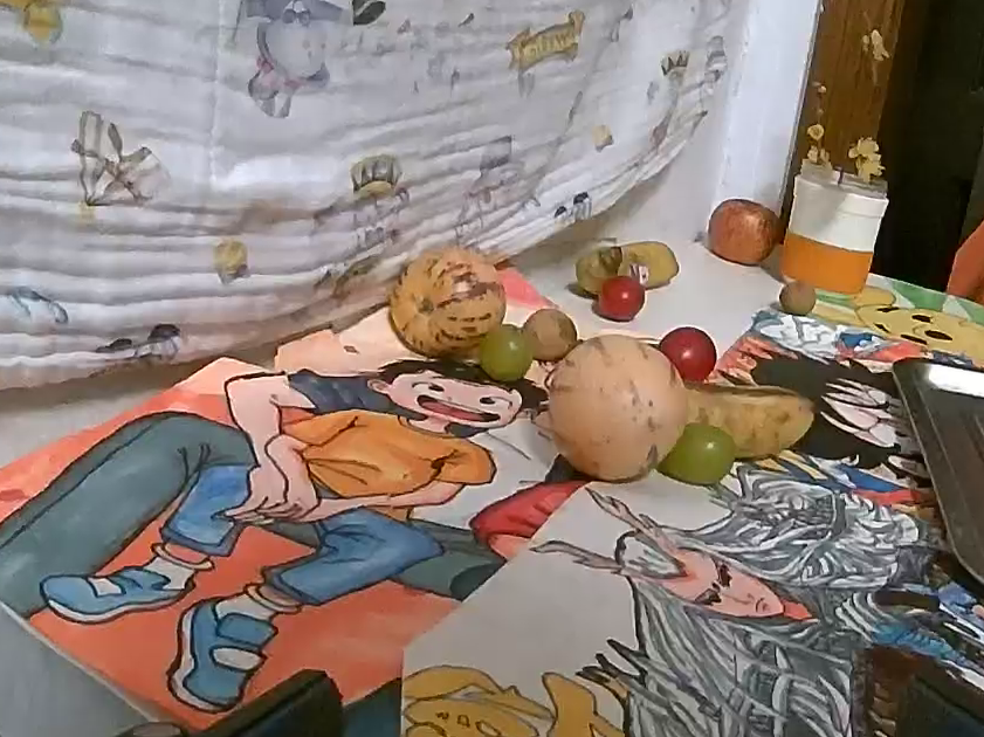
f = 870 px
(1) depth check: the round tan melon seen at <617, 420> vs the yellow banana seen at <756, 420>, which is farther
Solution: Looks like the yellow banana.
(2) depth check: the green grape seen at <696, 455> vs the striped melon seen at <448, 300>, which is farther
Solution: Looks like the striped melon.
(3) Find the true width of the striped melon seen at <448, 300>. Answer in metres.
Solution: Somewhere near 0.058 m.
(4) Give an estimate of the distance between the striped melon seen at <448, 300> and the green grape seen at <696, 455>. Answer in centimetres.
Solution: Roughly 14.1 cm.
